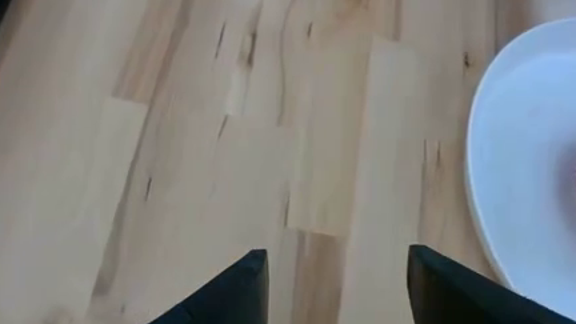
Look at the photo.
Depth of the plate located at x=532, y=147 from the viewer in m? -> Its depth is about 0.300 metres.
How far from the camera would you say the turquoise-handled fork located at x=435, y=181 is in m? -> I don't see any turquoise-handled fork in this image.
